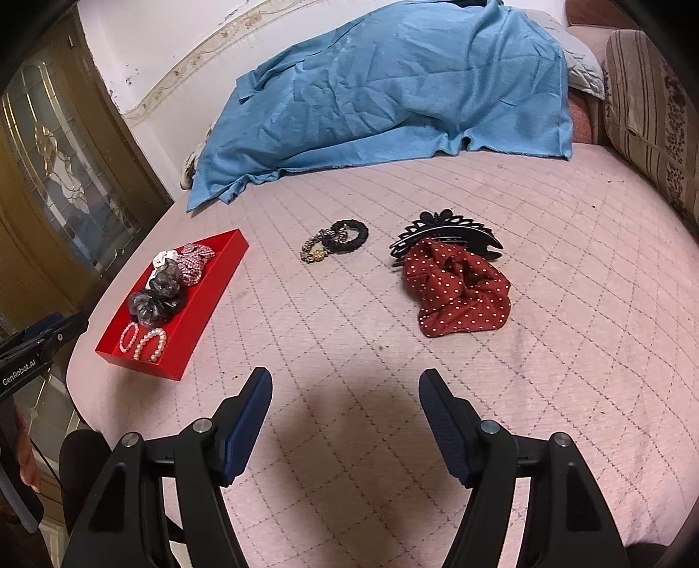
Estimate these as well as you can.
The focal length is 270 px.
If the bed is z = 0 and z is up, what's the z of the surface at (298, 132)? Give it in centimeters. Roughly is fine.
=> about 9 cm
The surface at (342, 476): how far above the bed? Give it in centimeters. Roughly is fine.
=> about 0 cm
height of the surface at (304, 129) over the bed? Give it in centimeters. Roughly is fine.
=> about 9 cm
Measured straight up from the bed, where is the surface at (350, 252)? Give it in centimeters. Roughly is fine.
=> about 0 cm
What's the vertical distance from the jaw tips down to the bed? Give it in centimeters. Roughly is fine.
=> about 6 cm
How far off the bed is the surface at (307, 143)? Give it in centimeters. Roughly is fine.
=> about 6 cm
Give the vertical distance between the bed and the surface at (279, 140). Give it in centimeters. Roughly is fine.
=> about 9 cm
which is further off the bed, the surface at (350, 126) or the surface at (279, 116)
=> the surface at (279, 116)
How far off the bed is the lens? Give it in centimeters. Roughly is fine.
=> about 18 cm
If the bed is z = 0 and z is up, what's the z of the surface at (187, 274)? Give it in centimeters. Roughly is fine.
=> about 3 cm
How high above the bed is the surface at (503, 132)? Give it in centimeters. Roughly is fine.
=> about 3 cm
